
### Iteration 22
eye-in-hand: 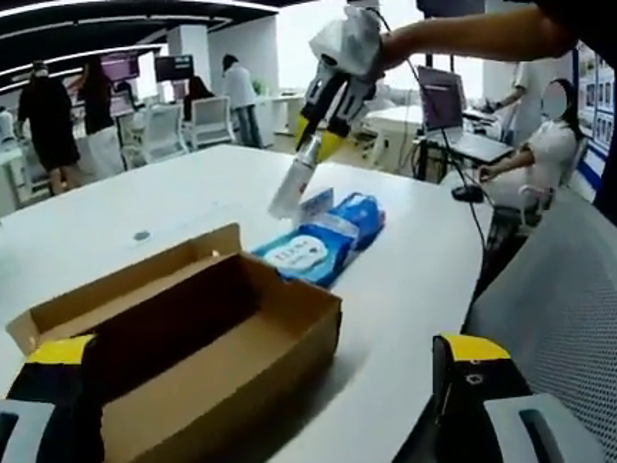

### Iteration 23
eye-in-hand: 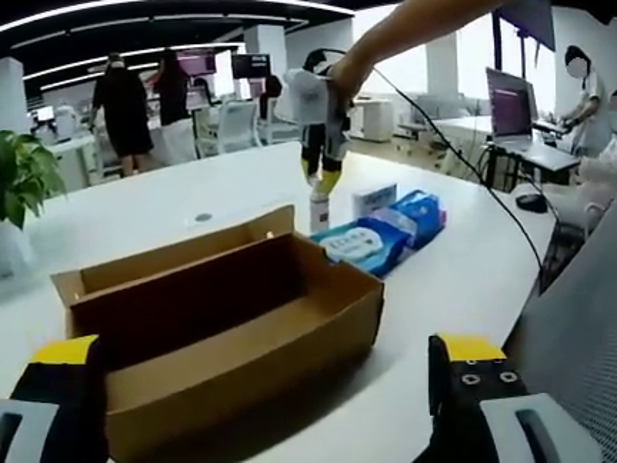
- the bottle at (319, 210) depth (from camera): 0.51 metres
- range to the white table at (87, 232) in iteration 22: 0.58 metres
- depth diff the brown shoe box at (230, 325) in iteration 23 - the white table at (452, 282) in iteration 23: -0.07 metres
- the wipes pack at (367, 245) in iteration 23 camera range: 0.47 metres
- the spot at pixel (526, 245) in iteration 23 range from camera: 0.49 metres
